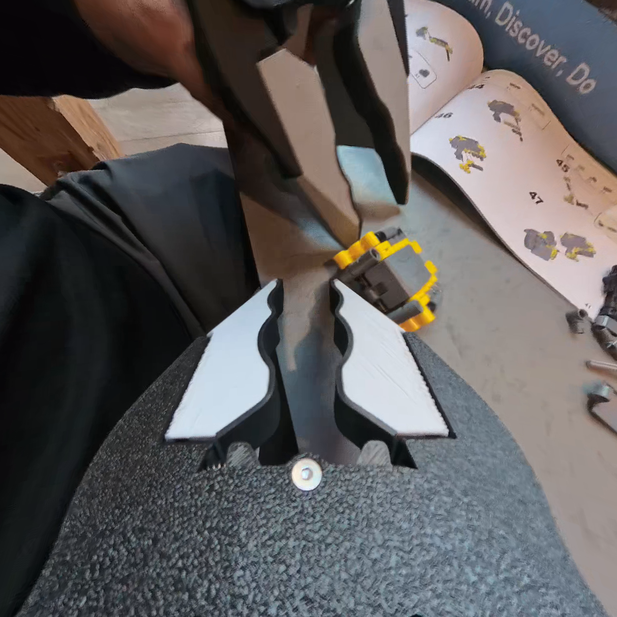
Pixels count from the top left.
Ranking the brick assembly at column 387, row 280 and the surface at column 485, row 230 by distance from the camera, which comes out farther?
The surface at column 485, row 230 is deeper.
Which lies at a shorter distance from the camera: the surface at column 343, row 68 or the surface at column 173, row 213?
The surface at column 343, row 68, by the look of it.
How much greater is the camera distance to the surface at column 105, row 183 than to the surface at column 417, row 311 (centimeters)?
Something like 12.4 cm.
